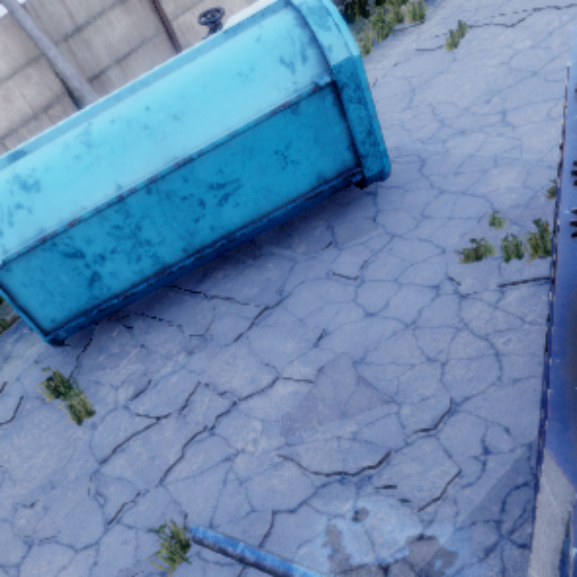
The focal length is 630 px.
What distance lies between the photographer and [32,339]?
1060cm

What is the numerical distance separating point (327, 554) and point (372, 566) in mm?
435

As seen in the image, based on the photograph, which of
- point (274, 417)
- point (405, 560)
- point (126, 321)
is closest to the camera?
point (405, 560)

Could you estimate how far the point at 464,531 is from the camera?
497 cm

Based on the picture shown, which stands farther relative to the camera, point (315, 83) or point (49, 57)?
point (49, 57)

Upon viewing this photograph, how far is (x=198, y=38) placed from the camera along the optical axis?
1655 cm

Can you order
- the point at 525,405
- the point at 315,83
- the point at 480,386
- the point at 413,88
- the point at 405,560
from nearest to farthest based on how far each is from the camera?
the point at 405,560
the point at 525,405
the point at 480,386
the point at 315,83
the point at 413,88

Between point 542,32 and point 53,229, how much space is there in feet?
29.5

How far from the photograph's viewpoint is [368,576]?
4945mm

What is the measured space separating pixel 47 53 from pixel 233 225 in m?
7.34

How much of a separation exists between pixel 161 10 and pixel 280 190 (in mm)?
8965

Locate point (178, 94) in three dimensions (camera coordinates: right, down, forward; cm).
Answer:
(-143, -240, 844)

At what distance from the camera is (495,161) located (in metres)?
9.19

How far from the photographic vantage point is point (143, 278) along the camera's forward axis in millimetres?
9025

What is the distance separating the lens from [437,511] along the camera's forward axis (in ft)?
17.1

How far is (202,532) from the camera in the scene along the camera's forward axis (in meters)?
3.46

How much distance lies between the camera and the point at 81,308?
8.95 m

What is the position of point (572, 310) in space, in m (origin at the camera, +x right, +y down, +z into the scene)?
(1.48, 0.14, 3.37)

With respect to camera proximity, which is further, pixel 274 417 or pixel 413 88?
pixel 413 88

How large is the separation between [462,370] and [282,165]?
3.92m

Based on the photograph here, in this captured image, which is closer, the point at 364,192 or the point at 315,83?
the point at 315,83

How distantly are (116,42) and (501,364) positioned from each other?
496 inches

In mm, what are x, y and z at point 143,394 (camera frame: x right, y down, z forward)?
(-1939, 1430, 8130)
